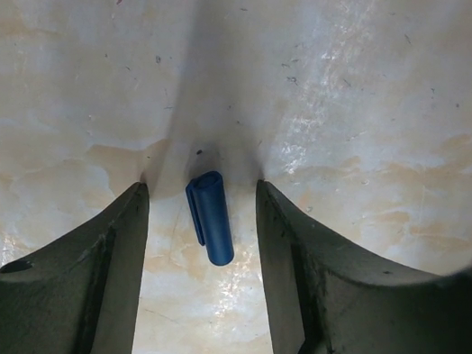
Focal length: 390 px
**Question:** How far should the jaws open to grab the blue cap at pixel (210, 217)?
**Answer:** 15 millimeters

